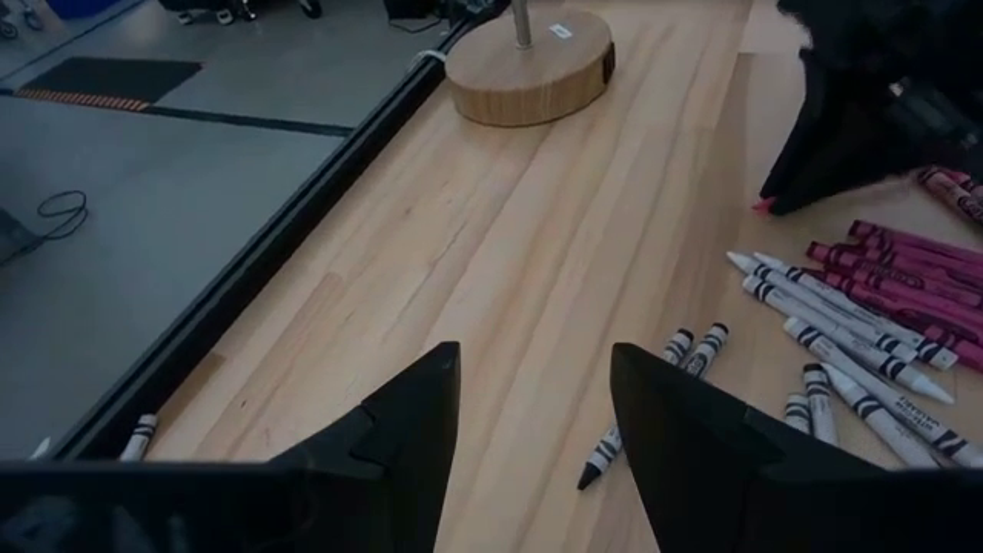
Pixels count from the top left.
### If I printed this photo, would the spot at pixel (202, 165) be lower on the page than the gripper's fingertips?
No

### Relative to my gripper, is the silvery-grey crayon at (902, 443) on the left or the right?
Right

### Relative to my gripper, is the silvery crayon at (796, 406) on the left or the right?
Right

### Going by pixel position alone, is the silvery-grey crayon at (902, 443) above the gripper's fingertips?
No

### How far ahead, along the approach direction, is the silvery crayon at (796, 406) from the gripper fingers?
About 8.1 cm

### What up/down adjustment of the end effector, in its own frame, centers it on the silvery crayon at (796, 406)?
Down: 6.5 cm

